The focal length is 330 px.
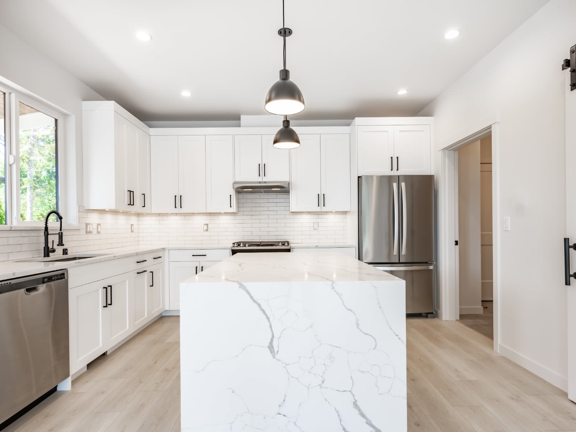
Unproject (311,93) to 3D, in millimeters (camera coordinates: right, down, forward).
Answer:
(280, -1464, 3935)

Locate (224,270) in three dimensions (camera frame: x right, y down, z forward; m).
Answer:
(-0.37, 0.32, 1.93)

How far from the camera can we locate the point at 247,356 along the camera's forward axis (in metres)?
1.60

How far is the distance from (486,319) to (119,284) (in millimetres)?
4192

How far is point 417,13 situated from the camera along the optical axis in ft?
8.04

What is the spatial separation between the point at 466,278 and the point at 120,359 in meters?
4.09

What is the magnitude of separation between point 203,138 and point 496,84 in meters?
3.44

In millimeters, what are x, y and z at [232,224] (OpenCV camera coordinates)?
(-829, 125, 4880)

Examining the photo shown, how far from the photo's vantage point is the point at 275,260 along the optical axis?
7.79 ft

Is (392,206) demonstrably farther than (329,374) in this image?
Yes

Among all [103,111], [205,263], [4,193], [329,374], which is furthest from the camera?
[205,263]

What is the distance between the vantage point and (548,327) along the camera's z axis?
95.3 inches

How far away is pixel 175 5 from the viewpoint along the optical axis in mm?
2312

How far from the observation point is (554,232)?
7.77 feet

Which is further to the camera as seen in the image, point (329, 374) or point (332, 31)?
point (332, 31)

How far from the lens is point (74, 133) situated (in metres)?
3.39

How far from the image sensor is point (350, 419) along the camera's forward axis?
5.23 ft

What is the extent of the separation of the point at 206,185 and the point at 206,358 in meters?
3.25

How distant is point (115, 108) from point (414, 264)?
3.90 m

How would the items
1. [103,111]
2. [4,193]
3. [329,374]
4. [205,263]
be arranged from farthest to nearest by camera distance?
[205,263]
[103,111]
[4,193]
[329,374]

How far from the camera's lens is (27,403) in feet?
6.61

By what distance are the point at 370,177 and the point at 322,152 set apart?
84cm

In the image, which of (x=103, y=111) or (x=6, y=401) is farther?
(x=103, y=111)
